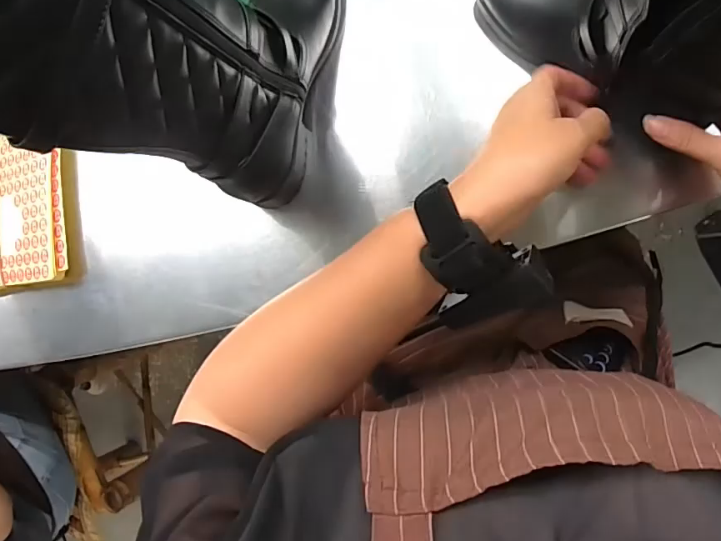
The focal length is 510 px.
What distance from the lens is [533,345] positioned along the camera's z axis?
15.14 inches

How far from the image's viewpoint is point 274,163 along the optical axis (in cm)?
33.8

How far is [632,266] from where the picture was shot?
0.485m

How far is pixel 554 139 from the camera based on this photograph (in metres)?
0.253

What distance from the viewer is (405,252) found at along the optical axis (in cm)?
27.7

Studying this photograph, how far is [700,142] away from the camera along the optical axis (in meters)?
0.257

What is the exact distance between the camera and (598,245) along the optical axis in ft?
1.603

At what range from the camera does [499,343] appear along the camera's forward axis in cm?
39.0
